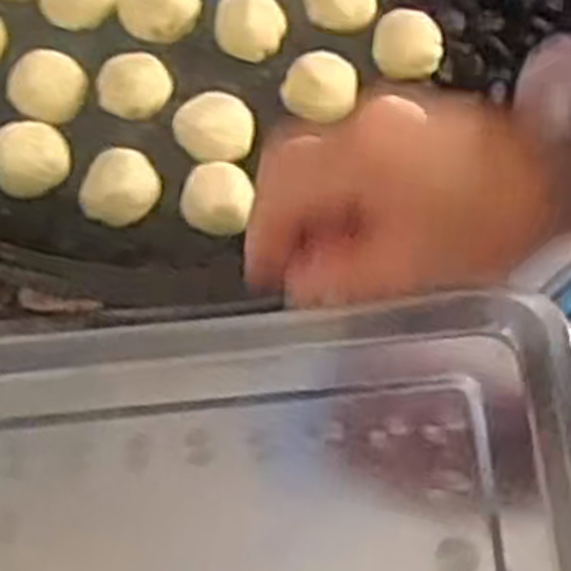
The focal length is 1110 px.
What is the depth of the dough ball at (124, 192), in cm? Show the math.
Edges: (78, 191), (161, 191)
True size ≈ 4.3 cm
Apparent size = 161 - 78 = 83 px
Depth = focal length · true size / apparent size = 1110 · 4.3 / 83 = 57.5 cm
